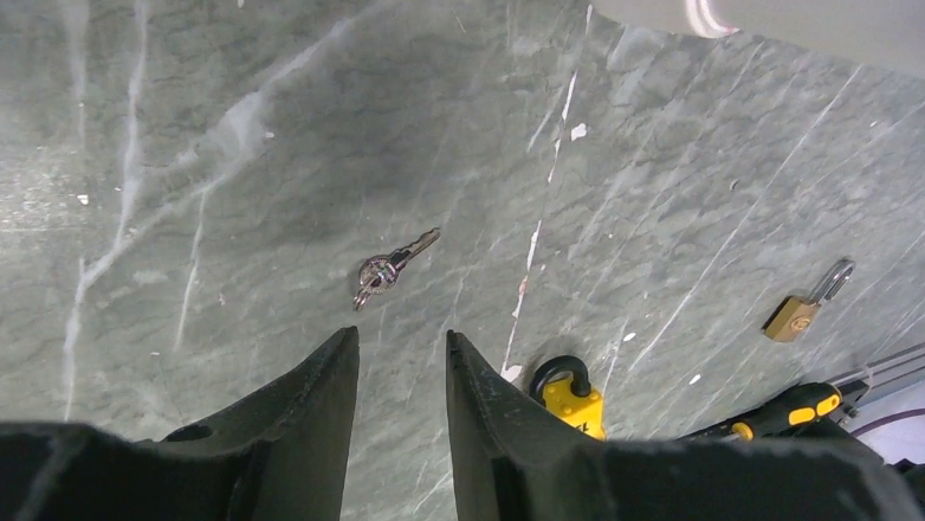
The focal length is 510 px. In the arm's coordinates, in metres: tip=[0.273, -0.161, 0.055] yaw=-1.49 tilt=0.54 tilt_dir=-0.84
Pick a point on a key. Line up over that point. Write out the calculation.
Key: pixel (383, 265)
Spot straight below the gripper: (350, 265)
Offset right in the image ≈ 0.013 m
Offset up in the image ≈ -0.002 m
Image right, in the arm's axes = (cos(yaw), sin(yaw)) = (cos(-1.49), sin(-1.49)) = (0.081, -0.997)
Image up, in the arm's axes = (-sin(yaw), cos(yaw)) = (0.997, 0.081)
Move = offset right * image right + offset up * image up = 0.013 * (0.081, -0.997) + (-0.002) * (0.997, 0.081) = (-0.001, -0.013) m
New position = tip + move = (0.273, -0.161) + (-0.001, -0.013) = (0.272, -0.174) m
Length of the move = sqrt((-0.001)^2 + (-0.013)^2) = 0.013 m
Already lined up (within 0.02 m)? 0.013 < 0.02, so yes
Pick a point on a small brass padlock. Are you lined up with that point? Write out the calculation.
Small brass padlock: pixel (790, 321)
Spot straight below the gripper: (350, 265)
Offset right in the image ≈ 0.300 m
Offset up in the image ≈ -0.110 m
Image right, in the arm's axes = (cos(yaw), sin(yaw)) = (cos(-1.49), sin(-1.49)) = (0.081, -0.997)
Image up, in the arm's axes = (-sin(yaw), cos(yaw)) = (0.997, 0.081)
Move = offset right * image right + offset up * image up = 0.300 * (0.081, -0.997) + (-0.110) * (0.997, 0.081) = (-0.085, -0.308) m
New position = tip + move = (0.273, -0.161) + (-0.085, -0.308) = (0.188, -0.469) m
Length of the move = sqrt((-0.085)^2 + (-0.308)^2) = 0.320 m
Lined up (within 0.02 m)? 0.320 >= 0.02, so no
